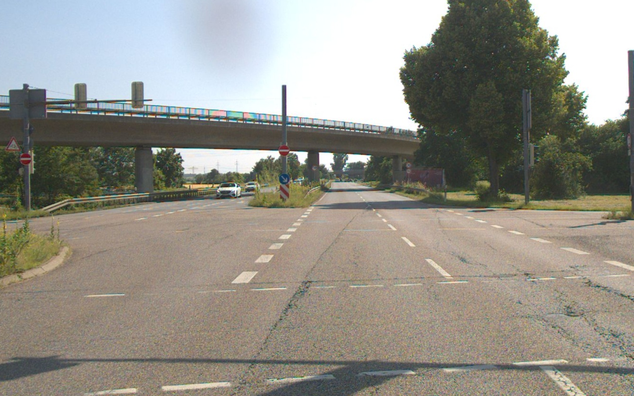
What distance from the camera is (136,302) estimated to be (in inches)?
386

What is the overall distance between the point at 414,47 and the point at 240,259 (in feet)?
132

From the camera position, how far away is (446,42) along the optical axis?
2033 inches

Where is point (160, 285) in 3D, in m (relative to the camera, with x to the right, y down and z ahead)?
(-2.27, 1.21, 11.41)

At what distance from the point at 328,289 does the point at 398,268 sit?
9.10 feet

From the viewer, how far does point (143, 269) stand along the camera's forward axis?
527 inches

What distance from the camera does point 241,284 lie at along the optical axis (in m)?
11.4

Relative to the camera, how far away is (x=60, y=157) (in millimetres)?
79771

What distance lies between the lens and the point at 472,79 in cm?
5029

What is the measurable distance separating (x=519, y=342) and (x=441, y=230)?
639 inches

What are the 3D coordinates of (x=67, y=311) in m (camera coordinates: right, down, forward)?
(-2.93, 1.27, 9.25)

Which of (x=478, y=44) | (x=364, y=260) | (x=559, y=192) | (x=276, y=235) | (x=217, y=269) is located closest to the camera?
(x=217, y=269)

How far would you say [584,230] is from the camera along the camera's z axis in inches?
903

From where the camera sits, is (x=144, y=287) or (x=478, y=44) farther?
(x=478, y=44)

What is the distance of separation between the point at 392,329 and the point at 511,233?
14753 mm

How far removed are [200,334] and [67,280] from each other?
4960mm

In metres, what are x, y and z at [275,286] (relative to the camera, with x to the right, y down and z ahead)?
(-0.59, 1.21, 11.13)

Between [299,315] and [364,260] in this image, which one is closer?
[299,315]

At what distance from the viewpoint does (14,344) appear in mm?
7353

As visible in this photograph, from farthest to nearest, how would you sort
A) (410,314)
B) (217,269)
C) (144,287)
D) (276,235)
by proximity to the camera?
(276,235) → (217,269) → (144,287) → (410,314)

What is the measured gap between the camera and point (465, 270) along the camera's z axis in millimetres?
12869

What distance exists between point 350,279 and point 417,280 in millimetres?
1028

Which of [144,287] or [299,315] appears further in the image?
[144,287]
